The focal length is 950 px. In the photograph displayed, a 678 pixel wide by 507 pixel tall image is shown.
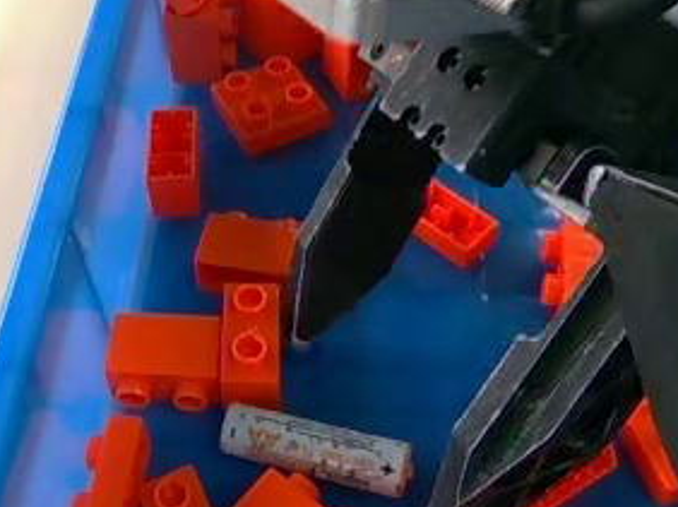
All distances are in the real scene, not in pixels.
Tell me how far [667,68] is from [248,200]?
14.1cm

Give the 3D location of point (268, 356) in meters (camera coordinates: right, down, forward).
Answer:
(-0.018, 0.025, 0.233)

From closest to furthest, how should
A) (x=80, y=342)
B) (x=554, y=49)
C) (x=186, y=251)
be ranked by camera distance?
(x=554, y=49), (x=80, y=342), (x=186, y=251)

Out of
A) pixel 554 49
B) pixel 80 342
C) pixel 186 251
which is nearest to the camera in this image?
pixel 554 49

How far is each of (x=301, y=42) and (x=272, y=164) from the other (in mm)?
47

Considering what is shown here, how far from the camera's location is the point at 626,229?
3.89 inches

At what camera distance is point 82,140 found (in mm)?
226

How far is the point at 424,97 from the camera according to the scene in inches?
7.43

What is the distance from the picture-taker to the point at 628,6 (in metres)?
0.140

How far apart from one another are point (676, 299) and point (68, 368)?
0.152 metres

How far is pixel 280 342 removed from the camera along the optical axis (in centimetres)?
24.5

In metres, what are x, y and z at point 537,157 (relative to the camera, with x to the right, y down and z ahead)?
(0.035, -0.018, 0.178)

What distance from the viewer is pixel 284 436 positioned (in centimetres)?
22.6

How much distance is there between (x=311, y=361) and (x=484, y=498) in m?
0.071

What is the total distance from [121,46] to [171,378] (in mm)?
93

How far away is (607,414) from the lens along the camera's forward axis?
0.595ft

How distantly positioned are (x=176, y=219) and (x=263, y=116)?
1.65 inches

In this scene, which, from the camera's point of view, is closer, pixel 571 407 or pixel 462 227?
pixel 571 407

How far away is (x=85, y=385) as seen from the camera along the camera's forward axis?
0.220m

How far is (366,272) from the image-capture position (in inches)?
9.16

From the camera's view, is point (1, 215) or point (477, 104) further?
point (1, 215)

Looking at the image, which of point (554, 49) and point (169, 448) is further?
point (169, 448)

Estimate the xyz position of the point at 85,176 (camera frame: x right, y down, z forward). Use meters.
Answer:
(-0.061, -0.018, 0.223)
